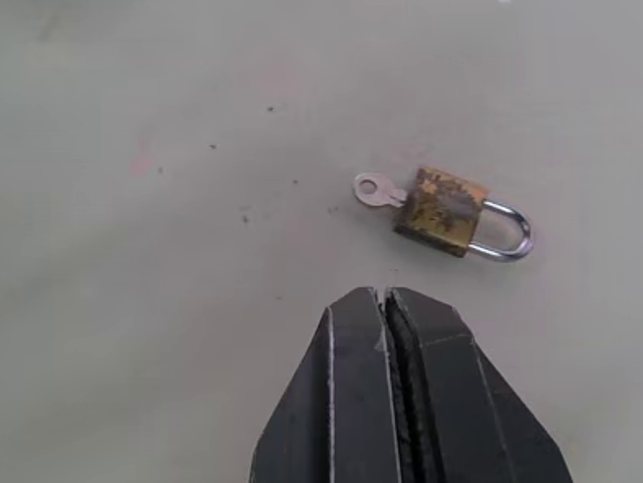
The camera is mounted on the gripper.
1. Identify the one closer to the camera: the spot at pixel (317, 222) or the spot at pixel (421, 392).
the spot at pixel (421, 392)
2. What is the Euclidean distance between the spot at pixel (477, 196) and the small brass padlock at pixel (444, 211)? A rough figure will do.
1cm
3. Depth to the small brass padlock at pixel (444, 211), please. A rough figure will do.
20cm
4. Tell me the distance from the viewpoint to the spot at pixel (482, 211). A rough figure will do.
20cm
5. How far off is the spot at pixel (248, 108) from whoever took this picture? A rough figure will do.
23cm
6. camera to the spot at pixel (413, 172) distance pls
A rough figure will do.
22cm
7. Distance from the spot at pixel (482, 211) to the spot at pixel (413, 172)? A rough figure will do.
3cm
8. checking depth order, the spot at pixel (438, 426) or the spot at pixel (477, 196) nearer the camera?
the spot at pixel (438, 426)
